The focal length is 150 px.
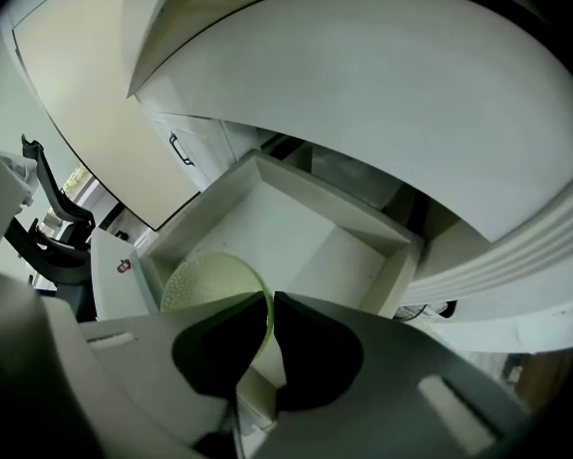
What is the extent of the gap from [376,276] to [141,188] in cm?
118.1

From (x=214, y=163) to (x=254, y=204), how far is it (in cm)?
13.9

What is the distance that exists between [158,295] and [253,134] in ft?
0.865

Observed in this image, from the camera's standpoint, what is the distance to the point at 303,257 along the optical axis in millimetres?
197

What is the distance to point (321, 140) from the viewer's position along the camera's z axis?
9.2cm

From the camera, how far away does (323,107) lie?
7.2 centimetres

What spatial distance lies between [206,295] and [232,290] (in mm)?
26

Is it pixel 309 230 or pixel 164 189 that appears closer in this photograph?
pixel 309 230

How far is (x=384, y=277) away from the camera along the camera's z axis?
0.152 meters

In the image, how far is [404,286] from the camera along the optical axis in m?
0.118

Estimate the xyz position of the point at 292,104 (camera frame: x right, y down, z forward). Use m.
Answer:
(0.005, -0.082, 0.081)

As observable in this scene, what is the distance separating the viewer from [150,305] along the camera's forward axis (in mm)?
114

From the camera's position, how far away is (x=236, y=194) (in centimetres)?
23.4

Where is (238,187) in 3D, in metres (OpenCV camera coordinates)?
(-0.077, -0.068, 0.229)

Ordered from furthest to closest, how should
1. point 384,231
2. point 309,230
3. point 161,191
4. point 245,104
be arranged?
1. point 161,191
2. point 309,230
3. point 384,231
4. point 245,104

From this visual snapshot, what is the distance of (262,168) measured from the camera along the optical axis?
0.744 feet

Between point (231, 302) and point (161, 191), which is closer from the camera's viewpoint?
point (231, 302)

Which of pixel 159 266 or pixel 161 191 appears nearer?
pixel 159 266

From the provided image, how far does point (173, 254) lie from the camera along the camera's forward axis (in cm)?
19.5

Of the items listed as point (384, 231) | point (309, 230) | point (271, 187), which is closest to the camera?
point (384, 231)

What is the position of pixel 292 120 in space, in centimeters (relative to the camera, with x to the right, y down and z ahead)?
(0.5, -7.7, 9.2)

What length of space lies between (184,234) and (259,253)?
0.379 feet

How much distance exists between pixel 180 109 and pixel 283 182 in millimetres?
220
